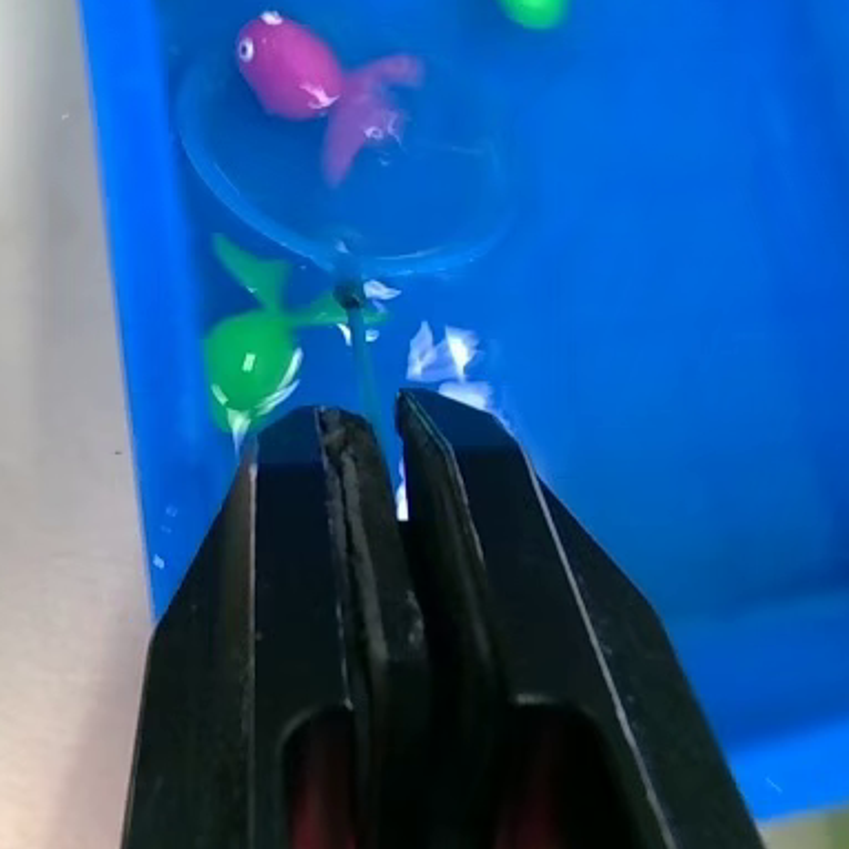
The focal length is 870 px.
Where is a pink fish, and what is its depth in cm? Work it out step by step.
Position in the image: (293, 74)
Endpoints: (247, 80), (403, 131)
Size in pixels = sqrt((403 - 247)^2 + (131 - 80)^2) = 164 px
Actual size ≈ 3.3 cm
Distance = focal length * actual size / size in pixels = 870 * 3.3 / 164 = 17.5 cm
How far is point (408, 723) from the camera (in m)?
0.061
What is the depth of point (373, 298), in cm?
17.3
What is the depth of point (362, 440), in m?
0.082
